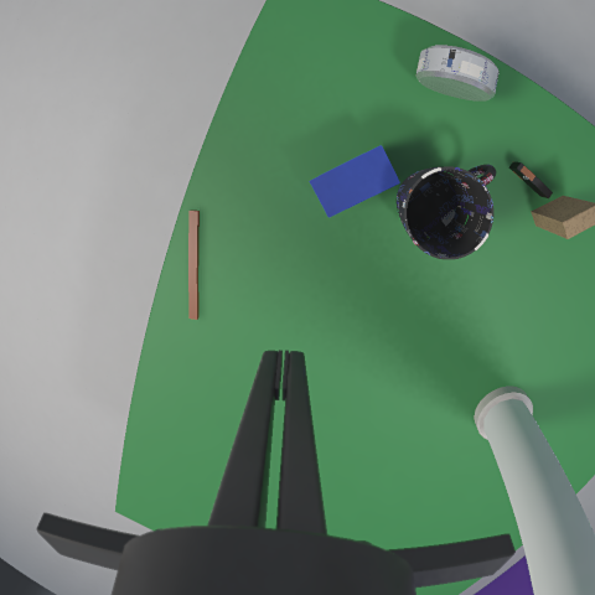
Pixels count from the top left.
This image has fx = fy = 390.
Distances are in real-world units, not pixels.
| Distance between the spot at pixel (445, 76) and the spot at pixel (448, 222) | 17 cm |
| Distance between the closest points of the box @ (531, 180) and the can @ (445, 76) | 8 cm |
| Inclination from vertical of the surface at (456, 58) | 73 degrees |
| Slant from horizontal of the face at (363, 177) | 0 degrees |
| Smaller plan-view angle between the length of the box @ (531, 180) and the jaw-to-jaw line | 31 degrees |
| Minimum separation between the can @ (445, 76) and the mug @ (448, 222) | 7 cm |
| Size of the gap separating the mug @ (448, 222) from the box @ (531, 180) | 5 cm |
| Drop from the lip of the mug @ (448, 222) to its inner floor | 10 cm |
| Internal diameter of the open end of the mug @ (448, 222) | 8 cm |
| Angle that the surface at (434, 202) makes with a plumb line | 90 degrees |
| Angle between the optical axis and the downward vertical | 21 degrees |
